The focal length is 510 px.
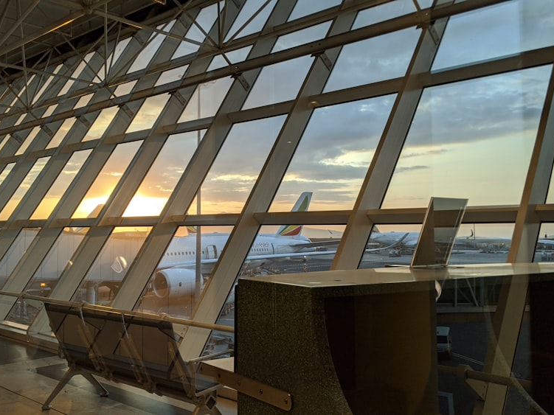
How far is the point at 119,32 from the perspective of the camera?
762 cm

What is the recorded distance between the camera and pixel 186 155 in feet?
17.2

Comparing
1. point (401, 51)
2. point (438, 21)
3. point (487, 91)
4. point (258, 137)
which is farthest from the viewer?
point (258, 137)

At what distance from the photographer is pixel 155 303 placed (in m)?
3.91

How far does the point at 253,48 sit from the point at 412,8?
4145mm

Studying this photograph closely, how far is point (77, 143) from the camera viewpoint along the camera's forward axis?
4.81m

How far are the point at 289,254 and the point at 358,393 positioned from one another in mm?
1384

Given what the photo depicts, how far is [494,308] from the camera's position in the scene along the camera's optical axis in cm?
69

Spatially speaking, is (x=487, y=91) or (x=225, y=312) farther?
(x=225, y=312)

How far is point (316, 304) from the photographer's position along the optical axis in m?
0.99

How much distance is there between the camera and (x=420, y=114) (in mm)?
896

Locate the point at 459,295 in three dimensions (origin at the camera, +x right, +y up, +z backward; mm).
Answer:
(289, -139, -820)

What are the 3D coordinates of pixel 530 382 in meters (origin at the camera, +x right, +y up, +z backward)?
(0.31, -0.22, -0.64)

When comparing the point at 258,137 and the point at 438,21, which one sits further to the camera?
the point at 258,137

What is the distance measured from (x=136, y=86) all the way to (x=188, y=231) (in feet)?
12.9

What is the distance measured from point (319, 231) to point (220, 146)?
2074mm

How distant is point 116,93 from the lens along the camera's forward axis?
6.62 meters

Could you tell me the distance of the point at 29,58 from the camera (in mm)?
6102

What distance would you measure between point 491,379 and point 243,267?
2503mm

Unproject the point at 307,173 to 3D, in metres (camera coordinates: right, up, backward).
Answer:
(0.18, 0.20, -3.05)

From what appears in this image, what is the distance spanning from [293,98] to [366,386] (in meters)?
3.01

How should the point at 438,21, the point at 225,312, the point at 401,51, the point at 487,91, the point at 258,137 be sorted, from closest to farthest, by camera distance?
the point at 487,91 → the point at 438,21 → the point at 401,51 → the point at 225,312 → the point at 258,137

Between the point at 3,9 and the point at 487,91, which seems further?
the point at 3,9
